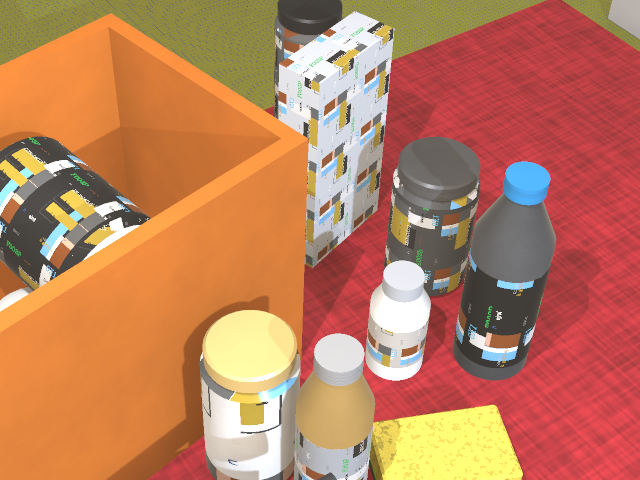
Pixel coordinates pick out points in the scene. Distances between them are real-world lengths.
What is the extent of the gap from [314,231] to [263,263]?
162 mm

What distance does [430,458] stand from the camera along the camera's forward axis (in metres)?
0.749

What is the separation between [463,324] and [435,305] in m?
0.074

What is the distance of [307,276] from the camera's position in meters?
0.914

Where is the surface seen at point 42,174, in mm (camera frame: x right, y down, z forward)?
(-182, -43, 718)

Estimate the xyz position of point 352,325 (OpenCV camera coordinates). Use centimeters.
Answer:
(2.6, 6.9, 87.7)

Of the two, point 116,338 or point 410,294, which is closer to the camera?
point 116,338

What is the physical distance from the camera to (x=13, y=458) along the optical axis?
0.638 m

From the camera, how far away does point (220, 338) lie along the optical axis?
2.281 ft

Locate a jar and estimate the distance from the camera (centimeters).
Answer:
(250,396), 68.4 centimeters

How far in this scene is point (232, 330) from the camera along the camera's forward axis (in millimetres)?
700

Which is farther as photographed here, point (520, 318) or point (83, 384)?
point (520, 318)

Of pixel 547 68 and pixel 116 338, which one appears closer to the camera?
pixel 116 338

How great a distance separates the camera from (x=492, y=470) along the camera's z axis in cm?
74.4

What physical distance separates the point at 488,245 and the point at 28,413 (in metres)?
0.327

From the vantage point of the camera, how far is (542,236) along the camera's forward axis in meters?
0.751

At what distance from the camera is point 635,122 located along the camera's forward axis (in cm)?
108.0

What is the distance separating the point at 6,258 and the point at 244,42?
6.058ft
